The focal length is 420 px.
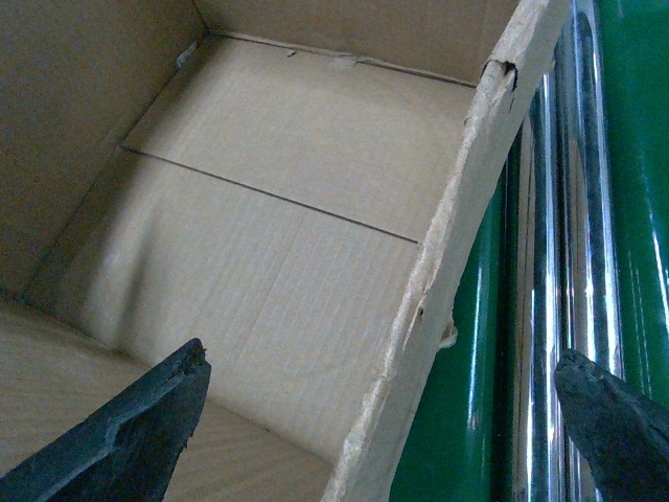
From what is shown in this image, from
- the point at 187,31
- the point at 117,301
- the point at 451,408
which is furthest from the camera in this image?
the point at 187,31

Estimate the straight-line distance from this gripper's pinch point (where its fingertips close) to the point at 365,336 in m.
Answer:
0.174

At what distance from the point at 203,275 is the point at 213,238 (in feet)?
0.098

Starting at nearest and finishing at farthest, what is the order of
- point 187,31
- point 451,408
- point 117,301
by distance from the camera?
point 451,408
point 117,301
point 187,31

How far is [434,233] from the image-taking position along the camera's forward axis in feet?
0.327

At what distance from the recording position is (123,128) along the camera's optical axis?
36.0 centimetres

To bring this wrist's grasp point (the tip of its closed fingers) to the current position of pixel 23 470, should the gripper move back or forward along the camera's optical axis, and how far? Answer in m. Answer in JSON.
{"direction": "back", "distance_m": 0.039}

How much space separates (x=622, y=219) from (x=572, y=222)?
0.035m

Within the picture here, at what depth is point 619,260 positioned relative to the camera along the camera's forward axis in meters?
0.289

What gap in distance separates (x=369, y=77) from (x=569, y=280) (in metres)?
0.225

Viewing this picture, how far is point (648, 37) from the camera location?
1.147 ft

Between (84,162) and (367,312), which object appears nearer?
(367,312)

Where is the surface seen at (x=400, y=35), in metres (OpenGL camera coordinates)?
(0.047, 0.177, -0.327)

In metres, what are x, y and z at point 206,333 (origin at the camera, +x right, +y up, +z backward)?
(-0.093, -0.050, -0.288)

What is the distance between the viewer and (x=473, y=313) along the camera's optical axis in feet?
0.908

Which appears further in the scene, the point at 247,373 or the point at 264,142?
the point at 264,142

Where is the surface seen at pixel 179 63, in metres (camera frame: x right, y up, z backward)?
(-0.152, 0.186, -0.391)

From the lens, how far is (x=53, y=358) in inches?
8.58

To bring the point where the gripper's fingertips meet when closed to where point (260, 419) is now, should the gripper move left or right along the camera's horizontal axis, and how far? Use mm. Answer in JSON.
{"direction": "left", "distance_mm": 60}

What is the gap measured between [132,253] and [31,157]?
0.095 meters

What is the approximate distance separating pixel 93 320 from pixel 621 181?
40.5 cm

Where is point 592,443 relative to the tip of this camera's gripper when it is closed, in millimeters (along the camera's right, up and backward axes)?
(43, -15, 15)

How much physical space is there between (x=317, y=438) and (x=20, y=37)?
31.8cm

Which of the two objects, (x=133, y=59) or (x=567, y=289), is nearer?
(x=567, y=289)

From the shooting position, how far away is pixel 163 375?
3.29 inches

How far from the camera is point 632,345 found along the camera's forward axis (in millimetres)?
267

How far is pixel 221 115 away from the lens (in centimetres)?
36.5
